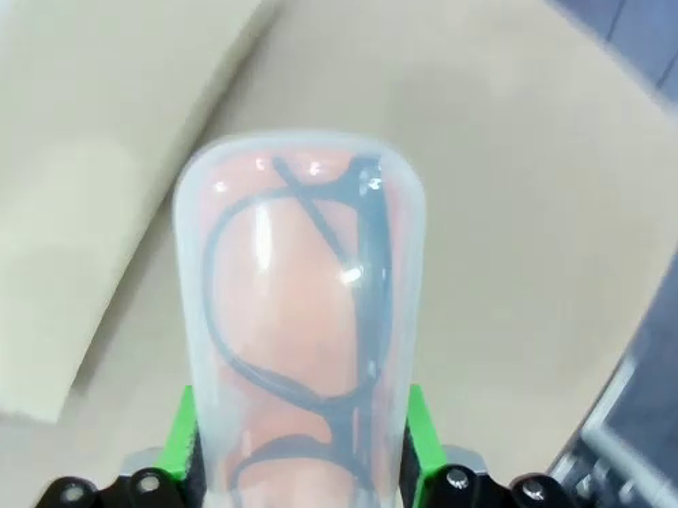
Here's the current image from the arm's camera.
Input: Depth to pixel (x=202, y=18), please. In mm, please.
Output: 240
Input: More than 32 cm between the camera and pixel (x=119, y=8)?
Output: No.
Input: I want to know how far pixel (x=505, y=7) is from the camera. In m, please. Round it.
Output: 0.31
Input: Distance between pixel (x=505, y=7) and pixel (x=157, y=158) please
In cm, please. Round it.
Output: 26
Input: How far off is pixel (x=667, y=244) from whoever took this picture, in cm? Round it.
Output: 35
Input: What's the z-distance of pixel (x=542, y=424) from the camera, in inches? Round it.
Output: 14
